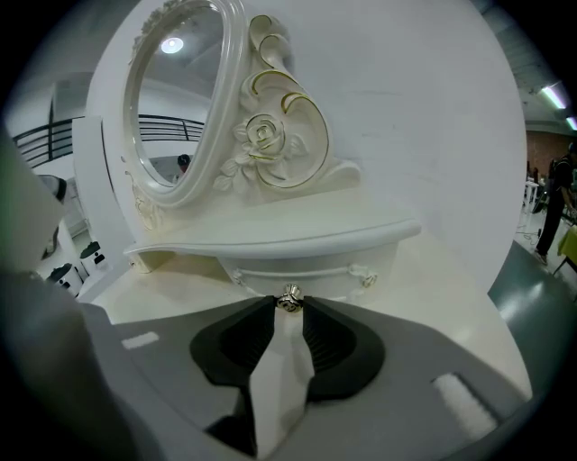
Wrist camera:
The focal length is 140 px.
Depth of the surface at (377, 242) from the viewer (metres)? Somewhere near 0.071 m.
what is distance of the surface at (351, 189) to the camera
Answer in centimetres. Estimated at 18.0 cm.
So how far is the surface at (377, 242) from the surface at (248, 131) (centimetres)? Roughly 20.6 cm in a straight line.
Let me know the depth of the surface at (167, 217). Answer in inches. It's 12.3 in away.
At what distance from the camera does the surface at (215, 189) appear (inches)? Approximately 9.3 in.
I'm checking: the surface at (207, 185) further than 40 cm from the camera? no
